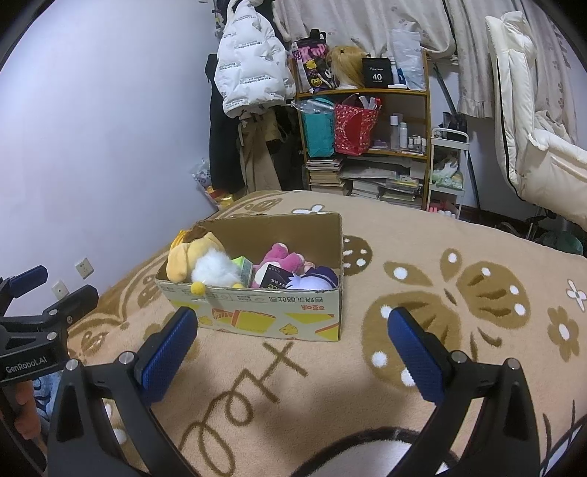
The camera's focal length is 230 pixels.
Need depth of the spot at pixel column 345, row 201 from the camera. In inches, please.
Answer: approximately 23.8 inches
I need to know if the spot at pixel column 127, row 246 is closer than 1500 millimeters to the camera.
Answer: yes
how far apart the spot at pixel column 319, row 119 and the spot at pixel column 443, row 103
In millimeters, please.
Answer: approximately 743 millimeters
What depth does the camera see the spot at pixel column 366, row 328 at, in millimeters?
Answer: approximately 286 millimeters
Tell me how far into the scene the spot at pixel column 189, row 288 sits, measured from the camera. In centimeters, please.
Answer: approximately 25.1 centimeters
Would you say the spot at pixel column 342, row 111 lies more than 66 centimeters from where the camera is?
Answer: yes
